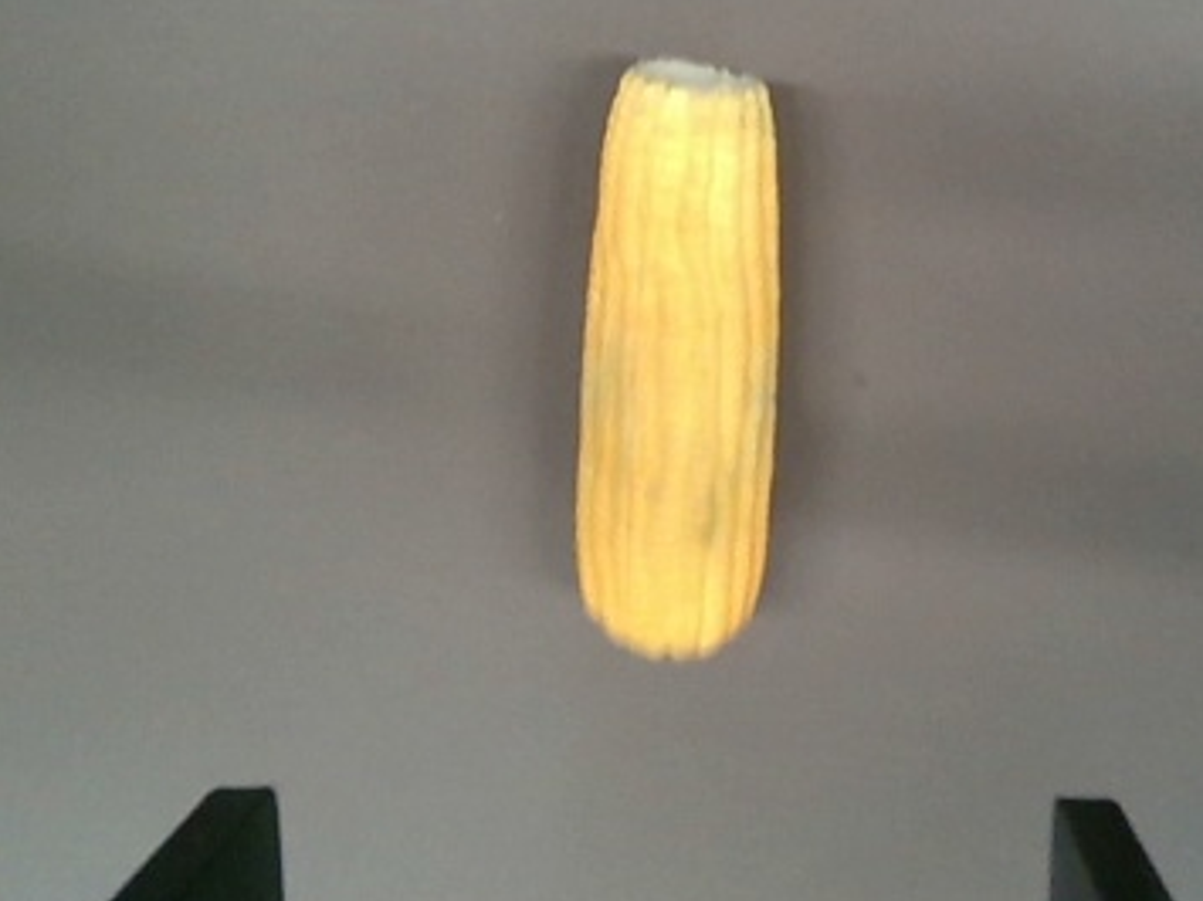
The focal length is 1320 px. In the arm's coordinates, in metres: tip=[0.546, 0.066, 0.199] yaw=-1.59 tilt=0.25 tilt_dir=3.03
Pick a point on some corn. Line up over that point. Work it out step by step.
Corn: at (679, 360)
Where the gripper would land: (726, 361)
Gap right in the picture ≈ -0.011 m
Gap up in the picture ≈ 0.001 m
Picture right, in the arm's axes = (cos(yaw), sin(yaw)) = (cos(-1.59), sin(-1.59)) = (-0.019, -1.000)
Picture up, in the arm's axes = (-sin(yaw), cos(yaw)) = (1.000, -0.019)
Move = gap right · picture right + gap up · picture up = -0.011 · (-0.019, -1.000) + 0.001 · (1.000, -0.019) = (0.001, 0.011) m
New position = tip + move = (0.546, 0.066) + (0.001, 0.011) = (0.547, 0.077) m
Distance to move = √(0.001² + 0.011²) = 0.011 m
Lined up already (within 0.02 m)? 0.011 < 0.02, so yes
